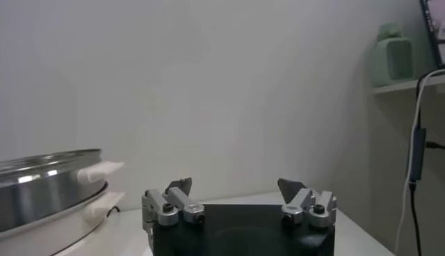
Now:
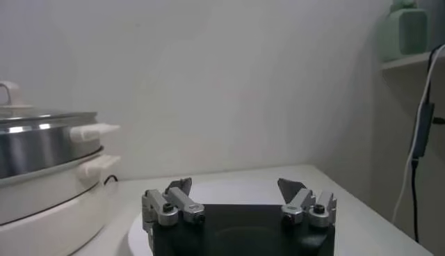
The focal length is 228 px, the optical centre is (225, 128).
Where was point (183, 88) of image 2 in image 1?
[183, 117]
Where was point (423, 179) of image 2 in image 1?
[423, 198]
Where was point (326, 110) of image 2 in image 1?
[323, 134]
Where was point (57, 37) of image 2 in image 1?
[61, 72]
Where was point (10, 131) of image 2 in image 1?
[20, 181]
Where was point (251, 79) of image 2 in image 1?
[249, 107]
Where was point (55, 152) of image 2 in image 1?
[63, 197]
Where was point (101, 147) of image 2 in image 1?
[106, 183]
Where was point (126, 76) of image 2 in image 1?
[127, 108]
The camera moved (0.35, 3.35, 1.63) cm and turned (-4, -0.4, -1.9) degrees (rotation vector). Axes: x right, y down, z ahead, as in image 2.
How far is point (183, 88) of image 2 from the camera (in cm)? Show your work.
In image 1: (183, 117)
Lens distortion: small
Corrected for the turn = (183, 117) rotated by (4, 0.4, 1.9) degrees = (185, 100)
Disparity in y = 100 - 88 = 12 px
Pixels from centre = 100 - 128 = -28 px
Depth = (focal length * move down - pixels from centre * move ahead) / disparity = (228 * 3.35 - (-28) * 1.63) / 12 = (763.8 - (-45.64)) / 12 = 809.44 / 12 = 67.5 cm
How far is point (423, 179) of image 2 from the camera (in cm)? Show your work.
In image 1: (423, 198)
Lens distortion: small
Corrected for the turn = (423, 198) rotated by (4, 0.4, 1.9) degrees = (420, 188)
Disparity in y = 188 - 179 = 9 px, too small to triangulate
Estimated depth: about 68.4 cm
